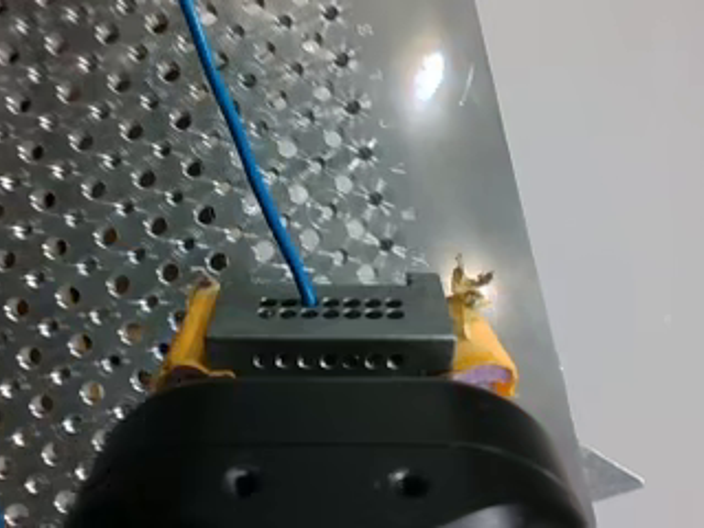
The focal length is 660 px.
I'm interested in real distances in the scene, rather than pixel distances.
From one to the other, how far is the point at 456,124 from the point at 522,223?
52mm

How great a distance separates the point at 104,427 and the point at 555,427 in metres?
0.192

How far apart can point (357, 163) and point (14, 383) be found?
0.167m

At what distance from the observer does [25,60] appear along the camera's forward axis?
0.263 m

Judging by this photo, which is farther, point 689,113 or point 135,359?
point 689,113

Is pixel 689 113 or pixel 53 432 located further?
pixel 689 113

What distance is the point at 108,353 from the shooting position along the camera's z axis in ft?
0.872

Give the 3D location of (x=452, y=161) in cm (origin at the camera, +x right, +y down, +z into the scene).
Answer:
(4.3, -4.4, 28.7)

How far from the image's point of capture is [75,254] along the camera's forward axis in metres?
0.265

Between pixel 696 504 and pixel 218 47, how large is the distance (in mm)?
306

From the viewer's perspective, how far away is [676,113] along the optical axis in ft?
1.031

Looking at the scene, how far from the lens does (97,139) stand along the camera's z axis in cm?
26.7

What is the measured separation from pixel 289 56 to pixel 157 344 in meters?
0.132

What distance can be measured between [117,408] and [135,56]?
145 mm

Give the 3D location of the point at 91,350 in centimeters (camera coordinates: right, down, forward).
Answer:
(-10.6, 3.5, 26.5)

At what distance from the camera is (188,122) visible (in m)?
0.274

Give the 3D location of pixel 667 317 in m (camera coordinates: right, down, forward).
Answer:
(0.148, 0.025, 0.315)

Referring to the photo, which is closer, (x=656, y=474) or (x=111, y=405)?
(x=111, y=405)

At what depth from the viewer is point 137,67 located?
0.269 metres

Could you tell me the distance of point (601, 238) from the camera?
30.9 cm

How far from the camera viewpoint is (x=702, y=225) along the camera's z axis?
0.317m
